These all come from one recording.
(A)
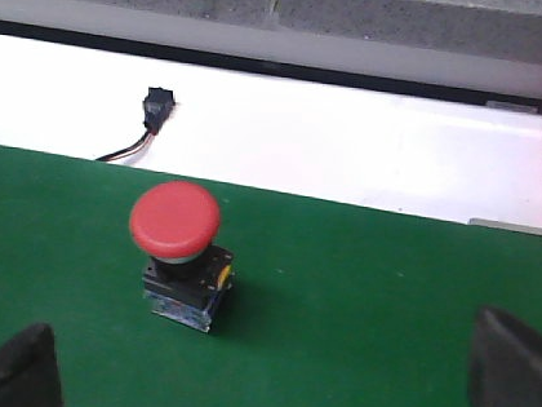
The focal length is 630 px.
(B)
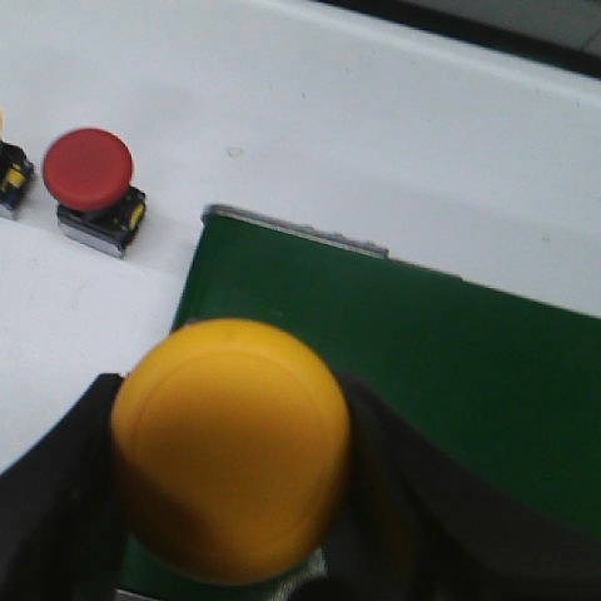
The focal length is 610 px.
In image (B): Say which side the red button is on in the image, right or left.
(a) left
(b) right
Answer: a
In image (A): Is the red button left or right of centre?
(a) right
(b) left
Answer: b
